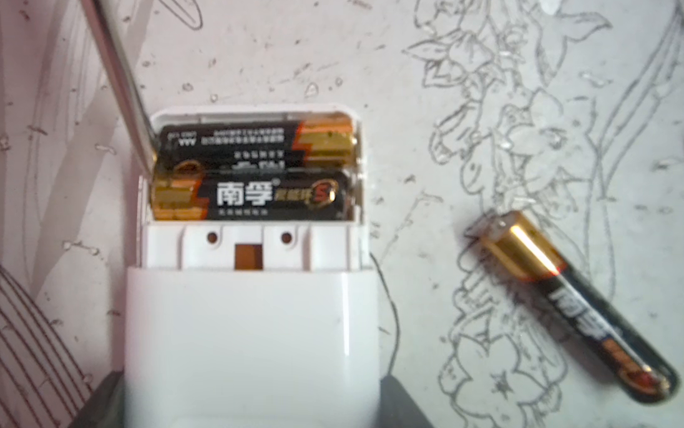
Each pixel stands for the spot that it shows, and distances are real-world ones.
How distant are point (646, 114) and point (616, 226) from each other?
2.5cm

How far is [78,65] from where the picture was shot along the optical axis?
95mm

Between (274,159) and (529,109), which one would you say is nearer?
(274,159)

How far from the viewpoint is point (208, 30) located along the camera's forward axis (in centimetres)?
9.9

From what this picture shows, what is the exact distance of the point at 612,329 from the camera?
10.3 centimetres

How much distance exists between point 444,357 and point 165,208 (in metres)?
0.071

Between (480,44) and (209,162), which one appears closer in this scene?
(209,162)

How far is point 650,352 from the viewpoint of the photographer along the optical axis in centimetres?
10.4

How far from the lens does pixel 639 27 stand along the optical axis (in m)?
0.113

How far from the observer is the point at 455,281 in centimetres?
10.9

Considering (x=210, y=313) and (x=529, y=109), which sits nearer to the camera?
(x=210, y=313)

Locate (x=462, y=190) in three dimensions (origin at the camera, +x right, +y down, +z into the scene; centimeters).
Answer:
(2.7, -0.6, 10.8)

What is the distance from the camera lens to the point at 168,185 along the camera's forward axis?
86mm

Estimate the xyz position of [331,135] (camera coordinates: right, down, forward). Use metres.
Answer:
(-0.003, -0.016, 0.090)

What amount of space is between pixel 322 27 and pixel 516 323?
0.079 metres

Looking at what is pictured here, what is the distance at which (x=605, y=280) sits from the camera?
4.43 inches

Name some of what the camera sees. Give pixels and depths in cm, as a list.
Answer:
- white plastic remote (249,327): 8.5 cm
